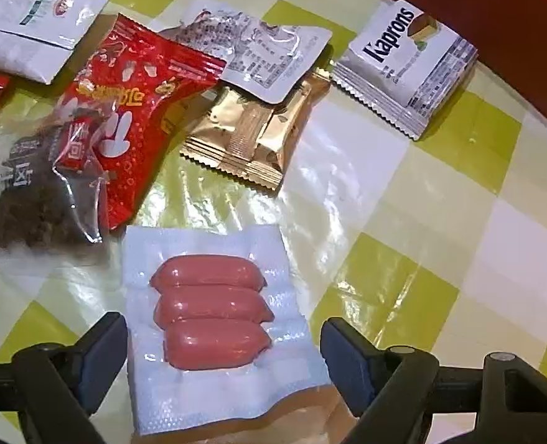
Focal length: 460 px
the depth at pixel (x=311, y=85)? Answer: ~23.0 cm
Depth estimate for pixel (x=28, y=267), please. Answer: ~19.7 cm
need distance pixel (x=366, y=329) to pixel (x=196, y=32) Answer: ~17.5 cm
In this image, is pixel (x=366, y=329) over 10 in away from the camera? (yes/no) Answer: No
